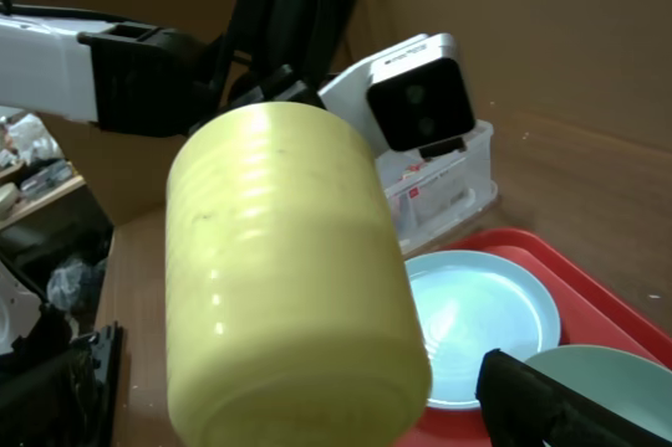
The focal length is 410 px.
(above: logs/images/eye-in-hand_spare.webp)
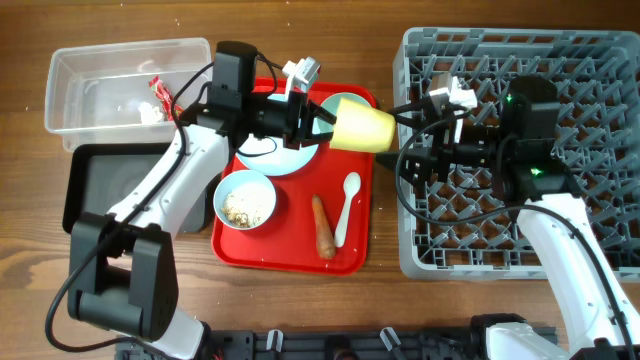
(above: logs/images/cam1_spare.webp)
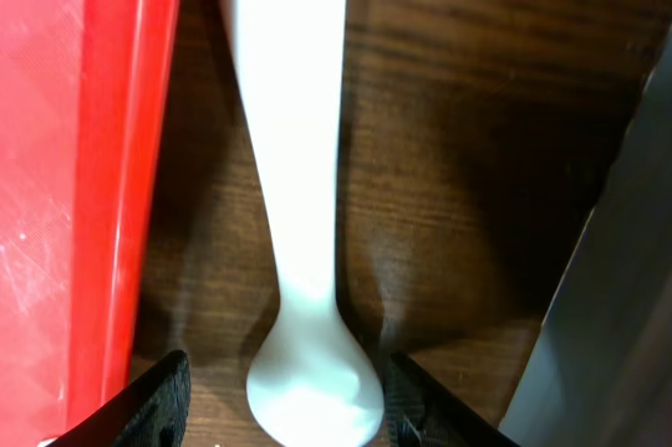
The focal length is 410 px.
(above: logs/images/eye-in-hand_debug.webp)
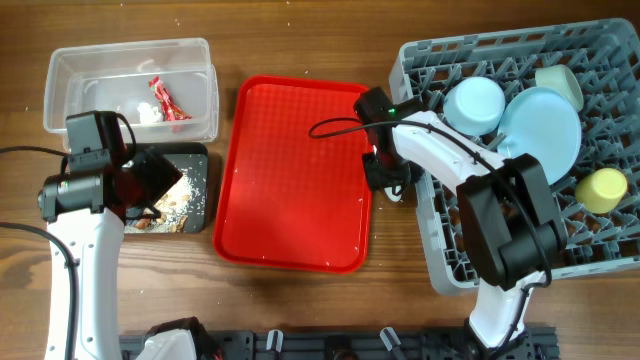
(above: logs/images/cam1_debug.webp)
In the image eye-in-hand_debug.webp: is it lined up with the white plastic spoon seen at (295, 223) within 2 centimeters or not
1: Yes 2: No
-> 2
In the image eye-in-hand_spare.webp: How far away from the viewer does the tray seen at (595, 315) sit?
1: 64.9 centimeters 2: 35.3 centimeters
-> 2
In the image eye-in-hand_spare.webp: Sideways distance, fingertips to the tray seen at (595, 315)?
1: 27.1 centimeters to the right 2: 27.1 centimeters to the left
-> 1
